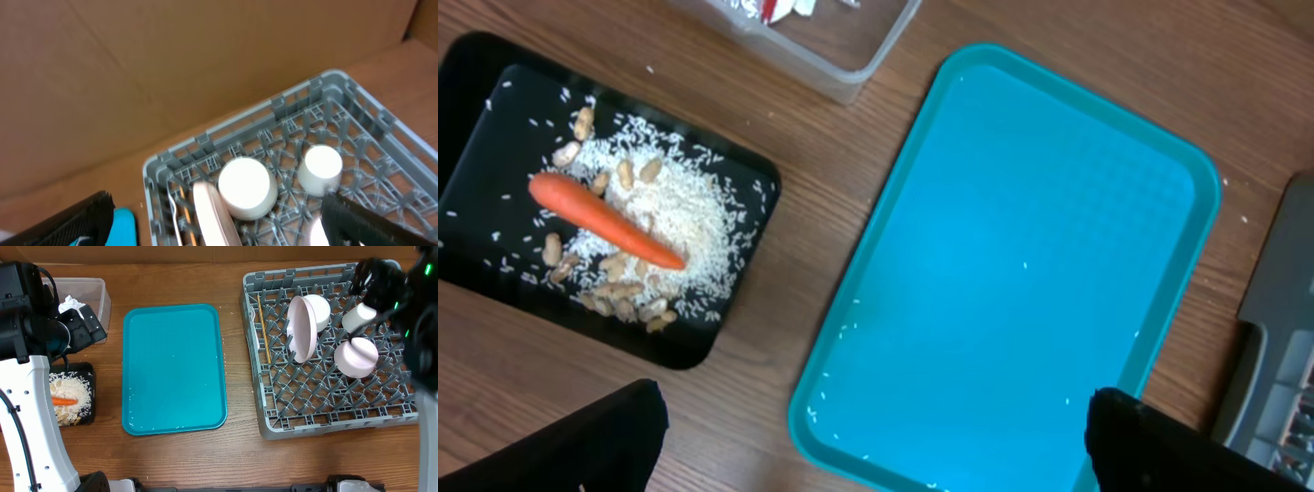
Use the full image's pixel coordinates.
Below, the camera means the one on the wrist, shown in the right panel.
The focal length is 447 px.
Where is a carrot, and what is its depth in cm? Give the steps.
Position in the image: (602, 220)
Edges: (533, 177), (683, 268)
Apparent size = sqrt((683 - 533)^2 + (268 - 177)^2) = 175 px
Actual size ≈ 13.4 cm
Distance = focal length * actual size / apparent size = 447 * 13.4 / 175 = 34.2 cm
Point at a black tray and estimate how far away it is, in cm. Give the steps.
Position in the image: (479, 83)
Edges: (531, 312), (625, 95)
Apparent size = sqrt((625 - 531)^2 + (312 - 95)^2) = 236 px
Actual size ≈ 19.2 cm
Distance = focal length * actual size / apparent size = 447 * 19.2 / 236 = 36.4 cm
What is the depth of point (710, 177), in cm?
39.0
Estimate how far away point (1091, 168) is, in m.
0.43
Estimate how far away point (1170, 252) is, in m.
0.44
